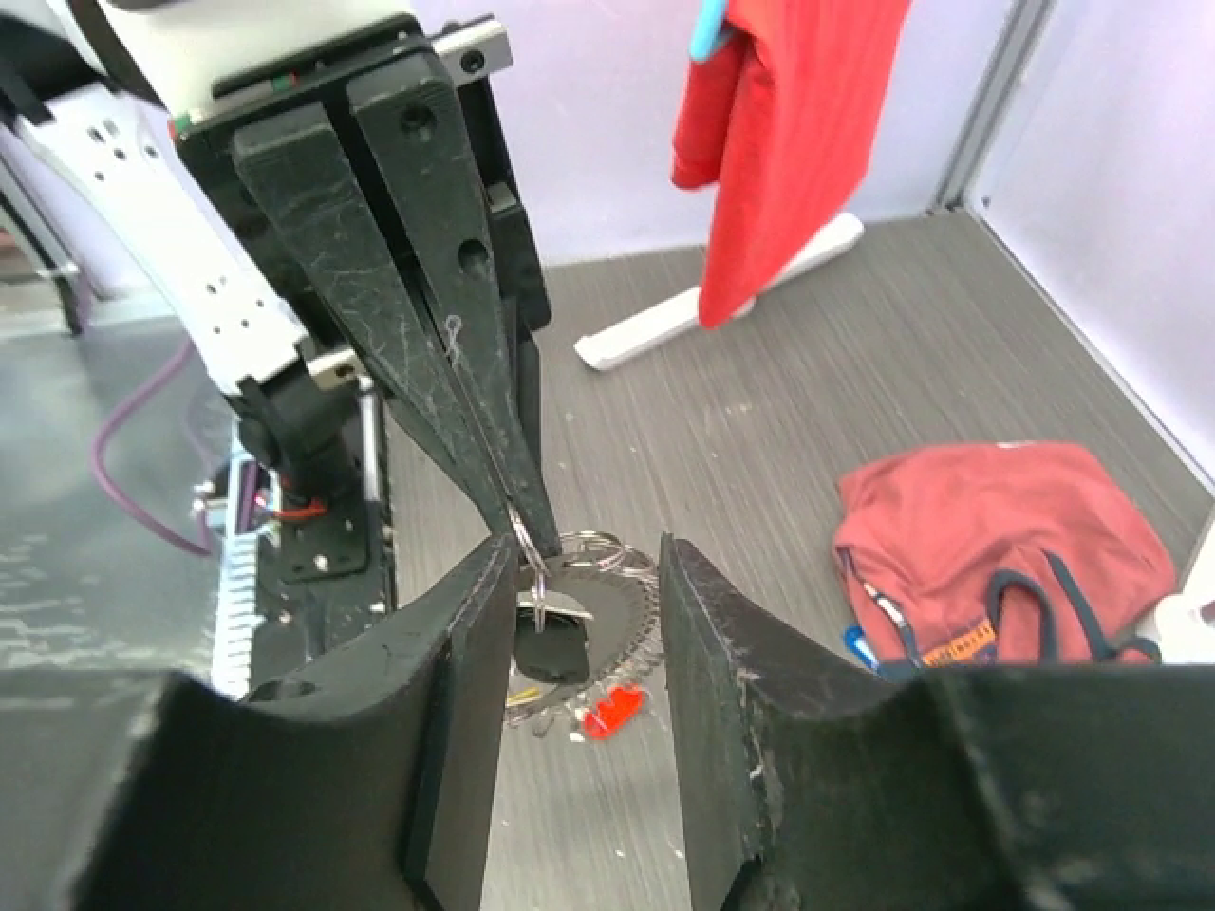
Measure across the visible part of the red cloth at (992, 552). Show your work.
True size ≈ 25.8 cm
Edge pixels: (838, 555), (1166, 550)
Size in pixels = √((1166 - 838)² + (555 - 550)²) = 328 px
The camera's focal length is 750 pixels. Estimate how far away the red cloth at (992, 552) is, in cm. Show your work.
Depth = focal length × true size / size in pixels = 750 × 25.8 / 328 = 59.0 cm
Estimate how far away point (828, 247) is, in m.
0.815
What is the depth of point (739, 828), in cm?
6.5
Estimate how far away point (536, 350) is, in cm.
24.2
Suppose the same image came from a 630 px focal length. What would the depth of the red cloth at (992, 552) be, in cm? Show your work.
Depth = focal length × true size / size in pixels = 630 × 25.8 / 328 = 49.6 cm
